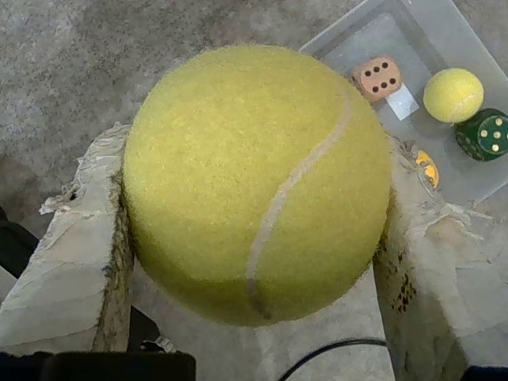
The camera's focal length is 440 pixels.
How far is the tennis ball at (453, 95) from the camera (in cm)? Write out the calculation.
Real span ~ 6.4 cm
Endpoints: (453, 68), (453, 122)
Span in pixels = 122 - 68 = 54 px
Distance from the camera = focal length * real span / span in pixels = 440 * 6.4 / 54 = 52.1 cm
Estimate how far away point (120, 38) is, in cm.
59.3
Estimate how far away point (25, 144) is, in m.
0.609
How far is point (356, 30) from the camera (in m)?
0.576
